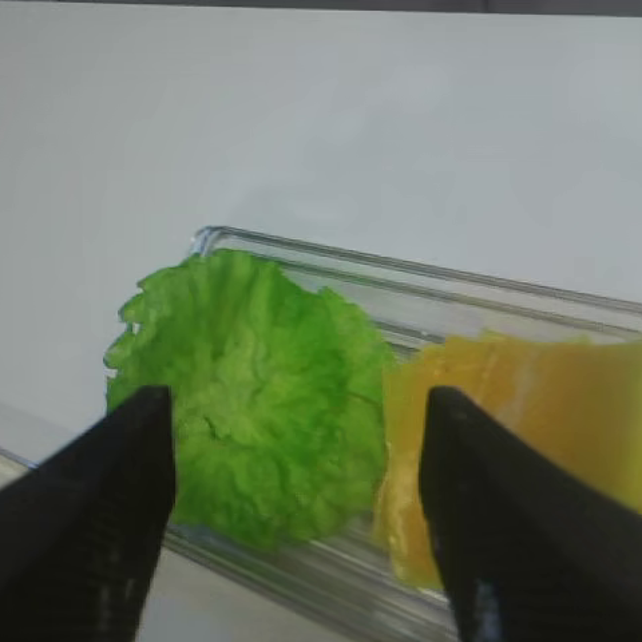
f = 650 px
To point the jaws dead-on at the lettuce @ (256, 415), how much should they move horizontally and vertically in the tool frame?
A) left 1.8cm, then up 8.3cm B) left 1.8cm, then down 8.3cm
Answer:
B) left 1.8cm, then down 8.3cm
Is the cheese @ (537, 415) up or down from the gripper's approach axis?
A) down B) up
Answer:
A) down
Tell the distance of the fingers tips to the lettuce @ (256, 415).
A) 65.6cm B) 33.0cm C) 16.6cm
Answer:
C) 16.6cm
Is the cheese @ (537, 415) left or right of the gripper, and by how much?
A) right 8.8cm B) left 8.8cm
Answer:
A) right 8.8cm
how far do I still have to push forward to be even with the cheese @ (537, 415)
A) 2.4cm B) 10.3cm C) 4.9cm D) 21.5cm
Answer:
B) 10.3cm
